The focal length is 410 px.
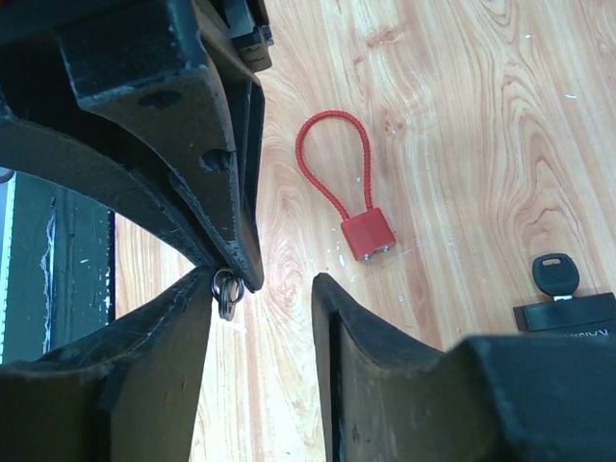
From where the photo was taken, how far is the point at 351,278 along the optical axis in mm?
333

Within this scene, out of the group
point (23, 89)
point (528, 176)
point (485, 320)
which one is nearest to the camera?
point (23, 89)

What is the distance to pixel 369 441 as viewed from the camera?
0.06 metres

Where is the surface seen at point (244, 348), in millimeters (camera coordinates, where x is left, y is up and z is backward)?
(52, -96, -335)

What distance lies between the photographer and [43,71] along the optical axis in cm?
7.3

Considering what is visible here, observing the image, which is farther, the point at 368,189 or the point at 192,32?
the point at 368,189

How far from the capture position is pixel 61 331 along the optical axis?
37.1 cm

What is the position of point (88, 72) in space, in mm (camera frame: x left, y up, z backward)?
(35, 25, -62)

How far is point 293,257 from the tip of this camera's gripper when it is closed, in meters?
0.20

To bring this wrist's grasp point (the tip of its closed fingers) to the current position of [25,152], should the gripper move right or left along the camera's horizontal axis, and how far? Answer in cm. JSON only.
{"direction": "left", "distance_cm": 3.9}

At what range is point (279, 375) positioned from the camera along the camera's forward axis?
12.77 inches

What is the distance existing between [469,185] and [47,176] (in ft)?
1.01

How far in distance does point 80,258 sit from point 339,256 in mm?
252

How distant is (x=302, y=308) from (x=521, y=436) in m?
0.31

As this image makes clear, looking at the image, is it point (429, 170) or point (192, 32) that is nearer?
point (192, 32)

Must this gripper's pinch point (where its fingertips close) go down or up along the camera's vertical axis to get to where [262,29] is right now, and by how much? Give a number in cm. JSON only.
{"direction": "up", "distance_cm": 8.0}

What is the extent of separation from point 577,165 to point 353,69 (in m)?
0.20

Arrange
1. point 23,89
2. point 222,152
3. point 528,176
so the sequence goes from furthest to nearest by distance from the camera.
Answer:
1. point 528,176
2. point 222,152
3. point 23,89

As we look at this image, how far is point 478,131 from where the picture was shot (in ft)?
1.13

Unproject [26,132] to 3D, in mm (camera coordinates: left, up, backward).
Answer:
(51, 18, -70)

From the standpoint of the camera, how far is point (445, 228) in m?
0.33

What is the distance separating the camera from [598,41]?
0.34m

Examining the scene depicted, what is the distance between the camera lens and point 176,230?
0.411 ft

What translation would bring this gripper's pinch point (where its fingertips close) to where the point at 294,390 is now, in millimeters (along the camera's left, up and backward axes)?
(-6, -106, -171)

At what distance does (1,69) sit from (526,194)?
1.105ft

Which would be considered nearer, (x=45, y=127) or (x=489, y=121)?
(x=45, y=127)

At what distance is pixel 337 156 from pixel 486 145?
0.12 m
